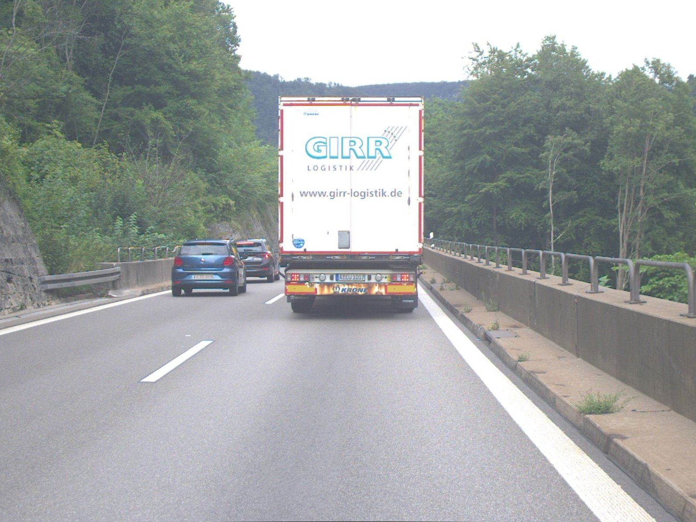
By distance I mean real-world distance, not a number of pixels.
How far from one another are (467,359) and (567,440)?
7188 millimetres

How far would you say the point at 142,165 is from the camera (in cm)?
7846

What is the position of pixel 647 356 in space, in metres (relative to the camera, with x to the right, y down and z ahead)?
(2.58, 0.82, 12.89)

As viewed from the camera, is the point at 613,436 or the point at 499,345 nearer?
the point at 613,436

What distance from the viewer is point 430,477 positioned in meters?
9.49

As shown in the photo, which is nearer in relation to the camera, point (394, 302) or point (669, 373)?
point (669, 373)

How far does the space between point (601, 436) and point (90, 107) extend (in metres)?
69.7

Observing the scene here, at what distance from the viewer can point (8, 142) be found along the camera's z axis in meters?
31.7

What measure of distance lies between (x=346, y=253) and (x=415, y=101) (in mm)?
2834

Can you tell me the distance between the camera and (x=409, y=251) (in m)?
25.4

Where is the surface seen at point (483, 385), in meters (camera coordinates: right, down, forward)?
(1.39, 1.27, 15.34)

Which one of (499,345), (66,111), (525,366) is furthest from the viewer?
(66,111)

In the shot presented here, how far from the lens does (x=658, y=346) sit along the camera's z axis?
1255cm

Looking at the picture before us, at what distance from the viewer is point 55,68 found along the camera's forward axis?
71.5 m

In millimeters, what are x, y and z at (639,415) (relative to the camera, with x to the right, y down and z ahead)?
(2280, 1197, 11667)

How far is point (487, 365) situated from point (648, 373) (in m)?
4.82

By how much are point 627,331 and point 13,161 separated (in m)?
20.7

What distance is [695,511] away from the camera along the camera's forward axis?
26.0ft

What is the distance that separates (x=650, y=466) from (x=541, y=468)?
887 millimetres

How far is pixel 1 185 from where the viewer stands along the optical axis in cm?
3084

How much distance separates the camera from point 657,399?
1258cm

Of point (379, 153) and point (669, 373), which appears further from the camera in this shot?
point (379, 153)

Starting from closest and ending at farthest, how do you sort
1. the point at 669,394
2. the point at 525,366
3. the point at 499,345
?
the point at 669,394 → the point at 525,366 → the point at 499,345
